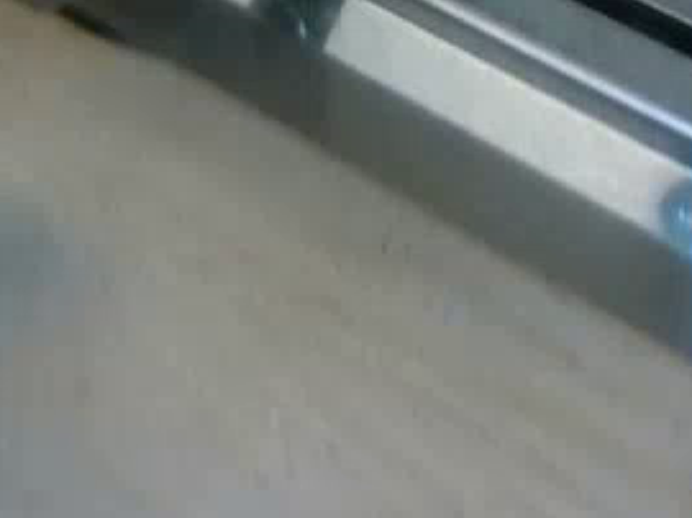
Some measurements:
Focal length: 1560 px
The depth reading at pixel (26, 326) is 0.30 m.
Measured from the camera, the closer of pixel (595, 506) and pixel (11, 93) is pixel (595, 506).
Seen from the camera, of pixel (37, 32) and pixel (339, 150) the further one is pixel (37, 32).
